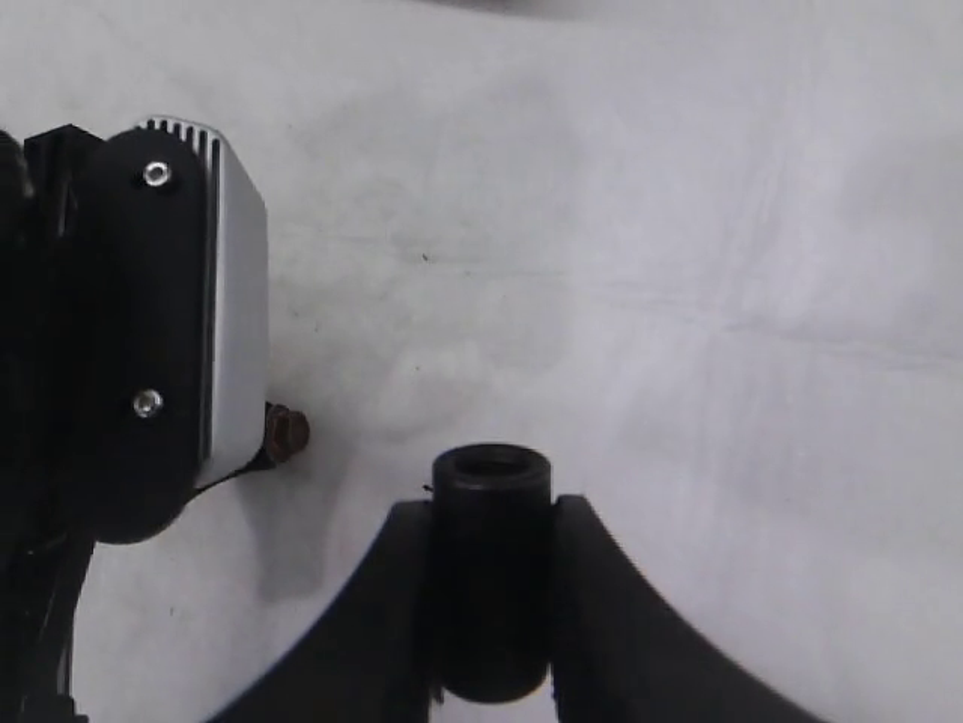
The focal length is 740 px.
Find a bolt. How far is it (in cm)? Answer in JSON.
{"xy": [286, 425], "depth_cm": 25.9}
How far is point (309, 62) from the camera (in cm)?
29.8
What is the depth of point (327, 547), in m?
0.263
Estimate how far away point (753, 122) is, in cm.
26.6
